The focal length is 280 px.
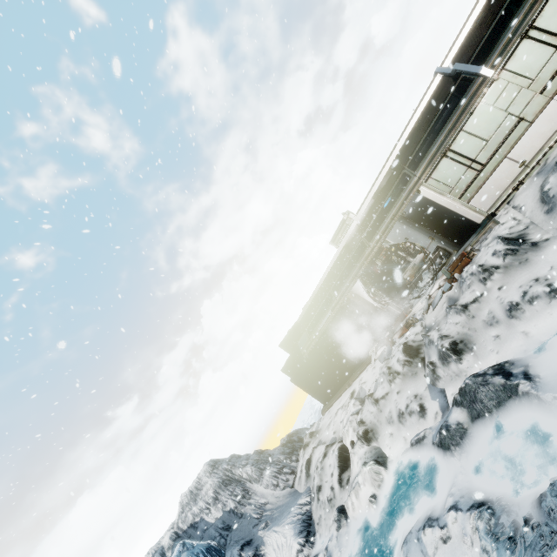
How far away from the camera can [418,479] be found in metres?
8.02

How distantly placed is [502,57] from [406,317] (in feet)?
32.4

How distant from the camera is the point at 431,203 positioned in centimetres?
1135

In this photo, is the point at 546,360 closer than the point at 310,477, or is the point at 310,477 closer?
the point at 546,360

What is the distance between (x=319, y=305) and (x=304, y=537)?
1114 cm

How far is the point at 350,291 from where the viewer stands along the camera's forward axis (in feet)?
46.0

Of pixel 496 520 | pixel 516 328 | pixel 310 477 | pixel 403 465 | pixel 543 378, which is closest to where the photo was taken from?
pixel 496 520

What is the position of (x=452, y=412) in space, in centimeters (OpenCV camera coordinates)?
(474, 367, 760)

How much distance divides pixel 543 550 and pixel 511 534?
3.20ft

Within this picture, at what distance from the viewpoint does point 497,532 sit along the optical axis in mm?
4816

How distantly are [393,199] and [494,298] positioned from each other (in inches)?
468

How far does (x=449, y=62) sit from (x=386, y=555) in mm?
17445

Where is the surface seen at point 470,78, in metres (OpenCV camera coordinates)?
(7.25, -7.54, 10.52)

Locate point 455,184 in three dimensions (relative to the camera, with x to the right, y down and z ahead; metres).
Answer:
(6.76, -3.60, 10.62)

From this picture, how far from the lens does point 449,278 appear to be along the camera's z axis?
10602 mm

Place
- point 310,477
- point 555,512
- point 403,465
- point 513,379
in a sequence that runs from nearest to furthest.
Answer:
point 555,512
point 513,379
point 403,465
point 310,477

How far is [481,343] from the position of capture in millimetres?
7883

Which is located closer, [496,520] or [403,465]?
[496,520]

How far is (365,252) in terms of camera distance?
13.8 metres

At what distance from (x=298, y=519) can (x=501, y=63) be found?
62.5ft

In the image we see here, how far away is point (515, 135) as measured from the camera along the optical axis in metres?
9.37

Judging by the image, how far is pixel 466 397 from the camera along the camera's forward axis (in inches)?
280

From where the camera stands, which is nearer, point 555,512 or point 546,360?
point 555,512
